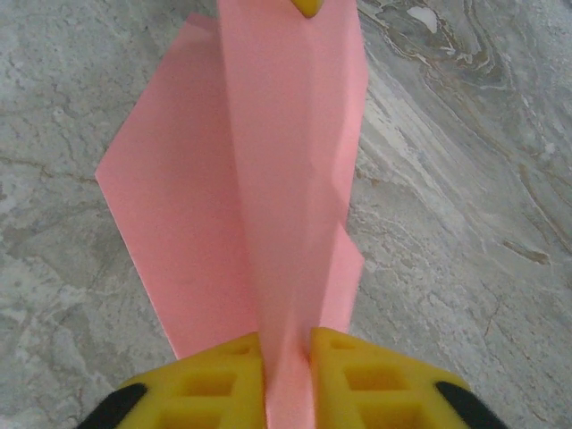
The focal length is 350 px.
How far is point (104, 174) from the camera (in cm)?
12.7
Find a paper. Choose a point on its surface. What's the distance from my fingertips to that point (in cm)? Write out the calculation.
Where the fingertips would meet: at (291, 347), depth ≈ 9.3 cm
Paper: at (225, 173), depth ≈ 13.3 cm
Forward = object depth − fingertip depth = 13.3 − 9.3 = 4.0 cm
Right of the fingertips ≈ -2.4 cm
Down from the fingertips ≈ -5.1 cm
Distance = √(forward² + right² + down²) = √(4.0² + (-2.4)² + (-5.1)²) = 6.9 cm
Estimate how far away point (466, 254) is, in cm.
15.0
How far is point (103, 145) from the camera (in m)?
0.132
